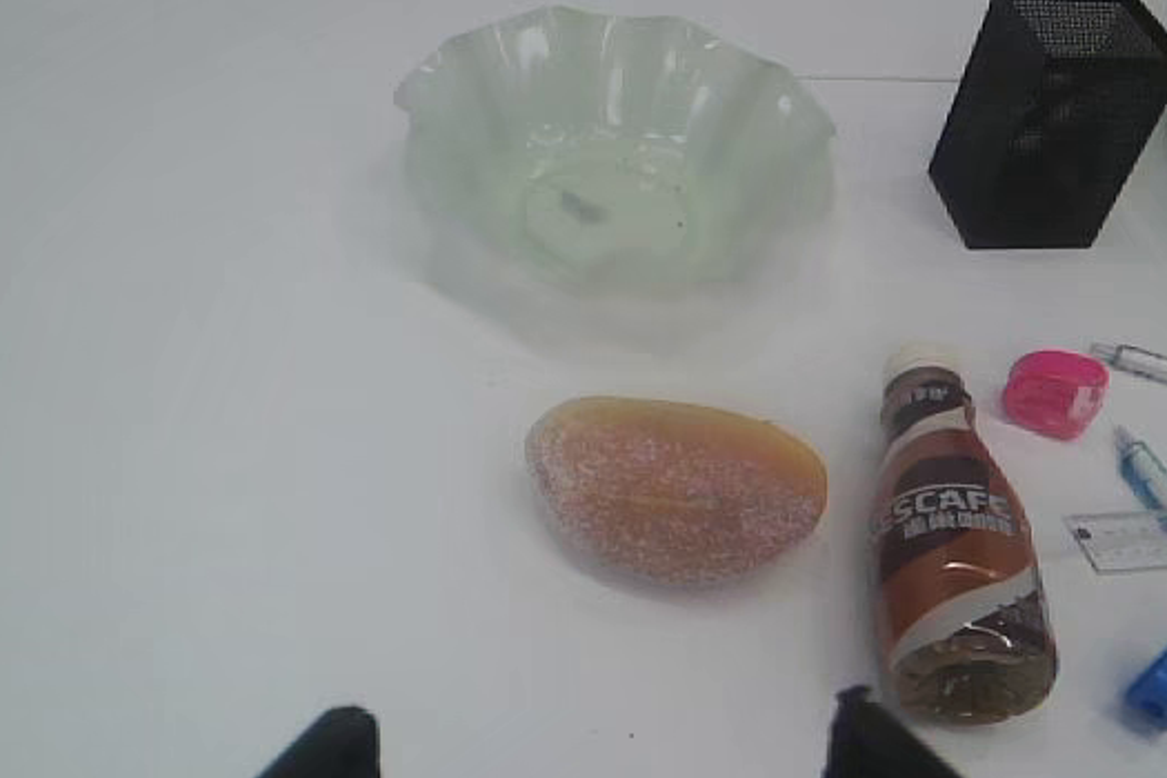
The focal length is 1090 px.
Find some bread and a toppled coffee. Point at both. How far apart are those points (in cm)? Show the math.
Bread: pixel (676, 487), depth ≈ 38.9 cm
Toppled coffee: pixel (952, 556), depth ≈ 38.2 cm
Offset in the image plane ≈ 9.8 cm
Depth offset = 38.9 - 38.2 = 0.7 cm
Distance = sqrt(offset in the image plane^2 + depth offset^2) = sqrt(9.8^2 + 0.7^2) = 9.8 cm
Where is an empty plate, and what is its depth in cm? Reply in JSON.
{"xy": [612, 143], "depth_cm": 60.7}
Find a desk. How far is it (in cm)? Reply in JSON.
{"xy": [161, 441], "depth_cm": 45.7}
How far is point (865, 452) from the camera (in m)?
0.486
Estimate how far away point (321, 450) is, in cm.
46.0
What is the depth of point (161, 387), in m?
0.476
